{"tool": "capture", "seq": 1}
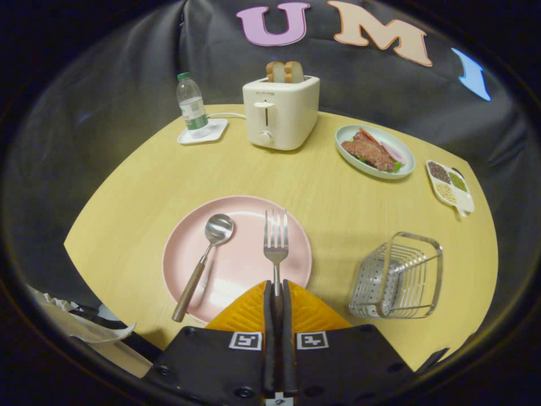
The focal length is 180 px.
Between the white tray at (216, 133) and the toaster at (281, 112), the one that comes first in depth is the toaster.
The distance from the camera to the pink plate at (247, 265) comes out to 23.6 centimeters.
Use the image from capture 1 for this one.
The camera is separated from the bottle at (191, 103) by 35.8 centimeters.
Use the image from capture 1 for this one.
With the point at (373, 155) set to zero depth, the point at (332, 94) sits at 20.8 centimeters.
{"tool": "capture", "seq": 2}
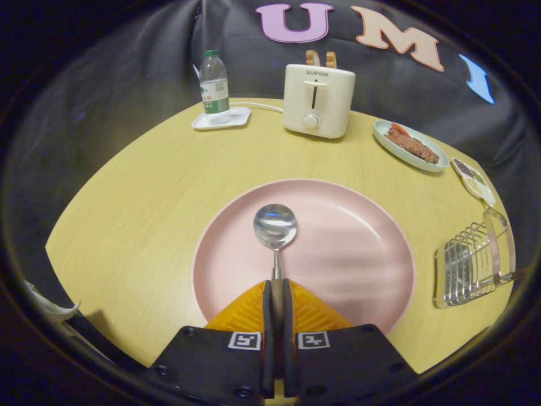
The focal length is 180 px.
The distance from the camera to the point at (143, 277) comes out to 15.8 centimeters.
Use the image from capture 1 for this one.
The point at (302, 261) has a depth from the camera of 22.0 centimeters.
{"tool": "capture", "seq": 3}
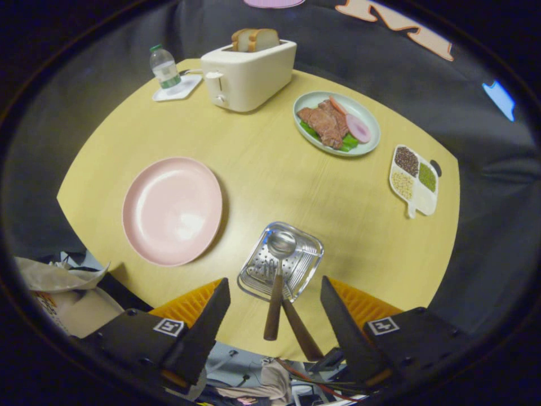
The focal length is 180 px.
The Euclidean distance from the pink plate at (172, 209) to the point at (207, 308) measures 25.0 centimeters.
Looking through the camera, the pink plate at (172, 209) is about 29.5 centimeters away.
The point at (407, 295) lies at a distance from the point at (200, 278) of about 41.2 centimeters.
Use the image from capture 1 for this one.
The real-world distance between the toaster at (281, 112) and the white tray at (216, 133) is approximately 23.2 centimeters.
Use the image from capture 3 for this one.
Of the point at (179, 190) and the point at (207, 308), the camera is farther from the point at (179, 190).
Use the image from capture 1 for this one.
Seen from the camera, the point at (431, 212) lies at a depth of 25.7 centimeters.
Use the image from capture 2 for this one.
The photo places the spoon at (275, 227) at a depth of 18.1 centimeters.
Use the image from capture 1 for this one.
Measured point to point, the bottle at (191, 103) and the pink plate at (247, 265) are 42.8 centimeters apart.
